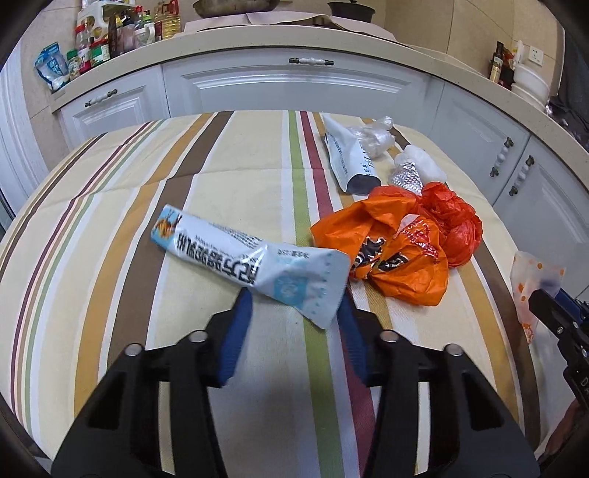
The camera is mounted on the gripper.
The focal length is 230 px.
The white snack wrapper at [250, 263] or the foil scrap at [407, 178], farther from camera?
the foil scrap
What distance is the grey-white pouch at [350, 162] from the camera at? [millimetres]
around 196 mm
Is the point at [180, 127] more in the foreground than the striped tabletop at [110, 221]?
no
